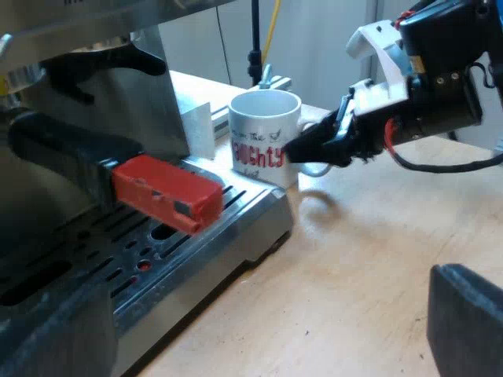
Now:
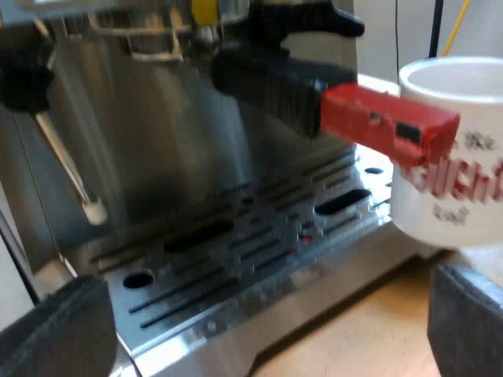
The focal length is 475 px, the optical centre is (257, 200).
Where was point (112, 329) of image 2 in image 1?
on the gripper
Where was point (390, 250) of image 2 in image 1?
[222, 262]
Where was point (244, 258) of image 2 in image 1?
hidden
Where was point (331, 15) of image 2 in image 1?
[135, 52]
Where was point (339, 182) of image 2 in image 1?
hidden
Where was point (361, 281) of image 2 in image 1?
[200, 295]
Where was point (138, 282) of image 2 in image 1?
out of view
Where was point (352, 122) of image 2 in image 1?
[140, 196]
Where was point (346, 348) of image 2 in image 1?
[193, 359]
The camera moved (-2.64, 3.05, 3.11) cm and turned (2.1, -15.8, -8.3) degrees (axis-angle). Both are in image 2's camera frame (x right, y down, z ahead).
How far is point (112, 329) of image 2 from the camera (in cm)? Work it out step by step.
Same point in image 1: it moves with the camera, so can't triangulate
Estimated depth ≈ 12.1 cm
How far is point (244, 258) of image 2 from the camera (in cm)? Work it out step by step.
Same point in image 1: hidden, so can't triangulate
Estimated depth ≈ 32.0 cm
